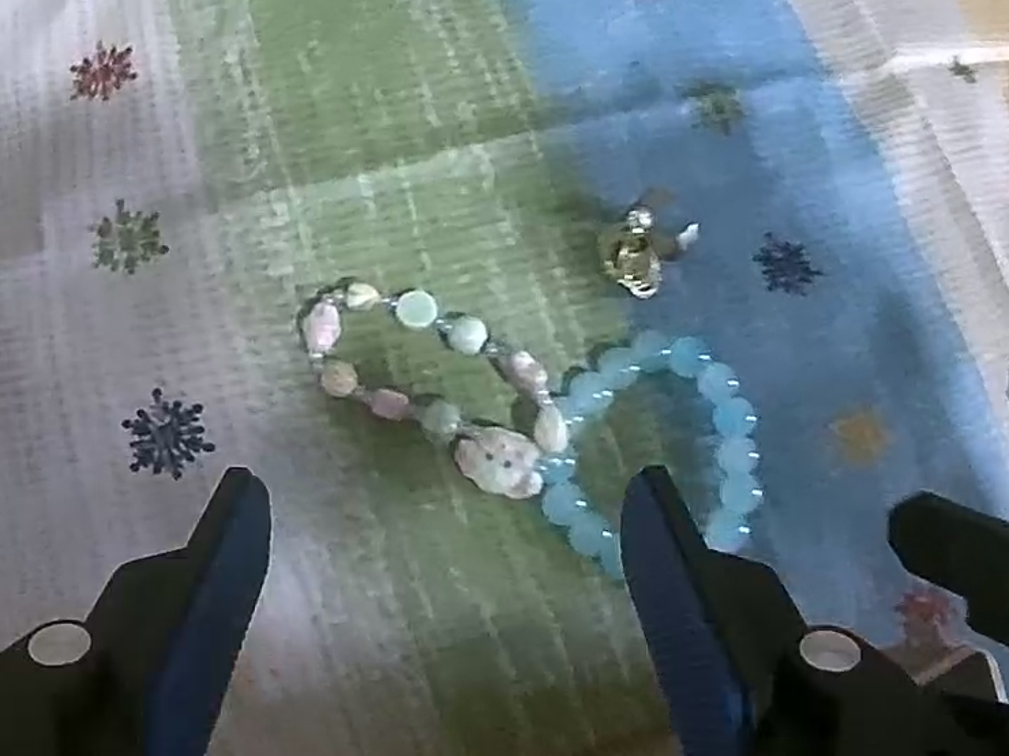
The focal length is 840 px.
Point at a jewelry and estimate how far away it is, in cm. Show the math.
Location: (492, 458)
Edges: (312, 300), (557, 451)
Span in pixels = √((557 − 312)² + (451 − 300)²) = 288 px
True span ≈ 7.5 cm
Distance from the camera = focal length × true span ÷ span in pixels = 840 × 7.5 ÷ 288 = 21.9 cm
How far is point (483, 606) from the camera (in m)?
0.200
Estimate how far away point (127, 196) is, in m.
0.225
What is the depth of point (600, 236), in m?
0.242
